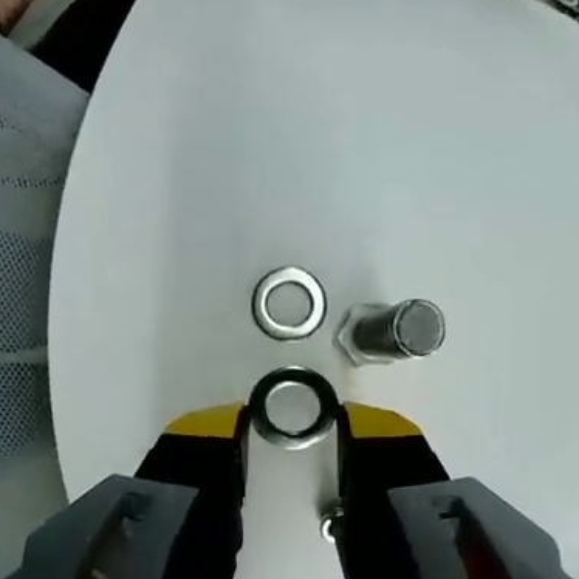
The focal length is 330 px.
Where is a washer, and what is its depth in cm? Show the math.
Pixel: (290, 276)
Opposite edges: (253, 303), (325, 303)
Apparent span = 325 - 253 = 72 px
Actual span ≈ 3.6 cm
Distance = focal length · actual span / apparent span = 330 · 3.6 / 72 = 16.5 cm
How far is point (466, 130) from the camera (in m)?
0.190
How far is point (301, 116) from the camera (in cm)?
19.1
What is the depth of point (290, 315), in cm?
16.0
